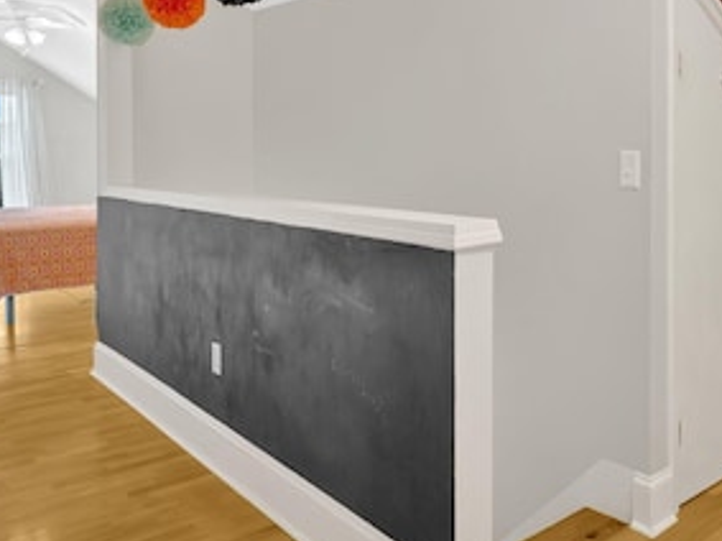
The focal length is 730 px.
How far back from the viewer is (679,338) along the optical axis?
7.71 ft

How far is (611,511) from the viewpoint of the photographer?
251cm

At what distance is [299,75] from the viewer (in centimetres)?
412

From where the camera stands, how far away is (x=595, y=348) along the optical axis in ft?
8.44

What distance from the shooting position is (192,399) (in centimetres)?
325

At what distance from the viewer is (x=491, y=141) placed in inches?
114

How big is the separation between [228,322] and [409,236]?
1.25m

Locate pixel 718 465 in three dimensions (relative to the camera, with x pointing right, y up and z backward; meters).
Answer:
(1.30, -0.71, -2.59)

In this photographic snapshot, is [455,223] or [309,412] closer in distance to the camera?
[455,223]

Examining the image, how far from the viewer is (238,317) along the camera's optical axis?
2.81 metres

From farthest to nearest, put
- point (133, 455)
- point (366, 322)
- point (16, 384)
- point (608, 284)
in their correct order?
point (16, 384)
point (133, 455)
point (608, 284)
point (366, 322)

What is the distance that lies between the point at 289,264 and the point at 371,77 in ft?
4.93

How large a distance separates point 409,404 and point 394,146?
1783mm

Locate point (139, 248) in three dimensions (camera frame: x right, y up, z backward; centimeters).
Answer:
(-100, 13, -369)

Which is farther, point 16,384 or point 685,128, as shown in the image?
point 16,384

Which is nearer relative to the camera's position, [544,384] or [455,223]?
[455,223]

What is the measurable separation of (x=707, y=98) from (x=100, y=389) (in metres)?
3.25

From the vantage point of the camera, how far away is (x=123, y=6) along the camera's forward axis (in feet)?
10.5

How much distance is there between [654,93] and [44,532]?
2370mm

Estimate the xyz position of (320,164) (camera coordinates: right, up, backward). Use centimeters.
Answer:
(-20, 58, -402)

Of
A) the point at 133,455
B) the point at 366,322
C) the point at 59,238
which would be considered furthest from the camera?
the point at 59,238

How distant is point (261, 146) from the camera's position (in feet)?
14.8

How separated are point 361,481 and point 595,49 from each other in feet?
5.17
